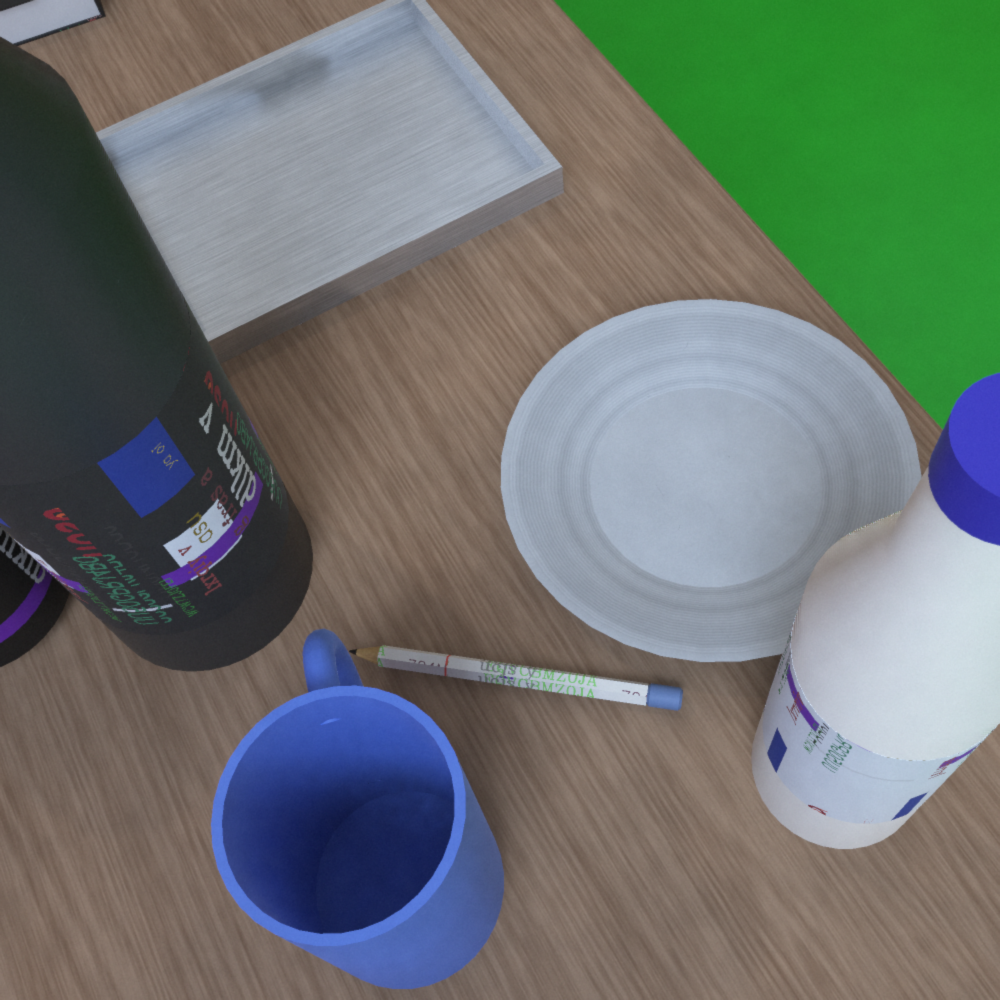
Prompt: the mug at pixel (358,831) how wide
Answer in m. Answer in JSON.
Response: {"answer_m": 0.067}

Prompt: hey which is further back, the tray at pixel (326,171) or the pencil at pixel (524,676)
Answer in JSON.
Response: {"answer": "tray"}

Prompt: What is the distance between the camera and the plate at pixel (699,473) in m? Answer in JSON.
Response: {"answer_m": 0.479}

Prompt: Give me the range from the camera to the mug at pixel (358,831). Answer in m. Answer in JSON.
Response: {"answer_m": 0.423}

